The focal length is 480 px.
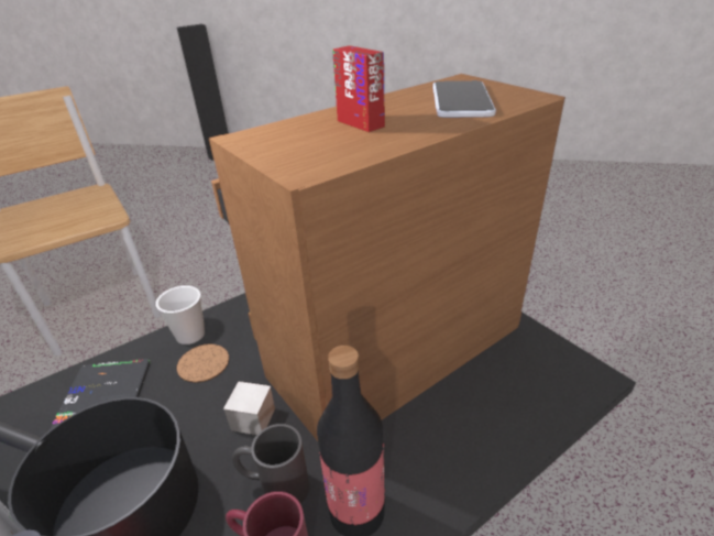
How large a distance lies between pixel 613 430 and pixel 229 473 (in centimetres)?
124.7

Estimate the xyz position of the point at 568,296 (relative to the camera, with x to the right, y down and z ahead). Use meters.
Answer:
(0.892, 0.121, 1.987)

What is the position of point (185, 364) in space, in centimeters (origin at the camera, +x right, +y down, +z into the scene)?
(-32.0, 18.1, 88.9)

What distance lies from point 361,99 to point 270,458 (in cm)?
50.3

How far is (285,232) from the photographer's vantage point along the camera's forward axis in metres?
0.523

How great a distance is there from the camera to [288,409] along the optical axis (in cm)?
79.6

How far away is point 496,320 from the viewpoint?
34.04 inches

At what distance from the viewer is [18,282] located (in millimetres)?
1648

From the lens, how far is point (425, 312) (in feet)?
2.321

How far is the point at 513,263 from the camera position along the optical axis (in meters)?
0.807

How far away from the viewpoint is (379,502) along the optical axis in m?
0.593

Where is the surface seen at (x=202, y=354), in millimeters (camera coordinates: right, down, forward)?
(-294, 166, 909)

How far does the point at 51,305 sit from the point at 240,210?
192.6 cm

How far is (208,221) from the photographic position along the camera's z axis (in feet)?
8.770

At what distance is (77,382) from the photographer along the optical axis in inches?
33.81

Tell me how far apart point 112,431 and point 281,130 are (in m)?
0.509

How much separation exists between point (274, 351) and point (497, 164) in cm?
43.3
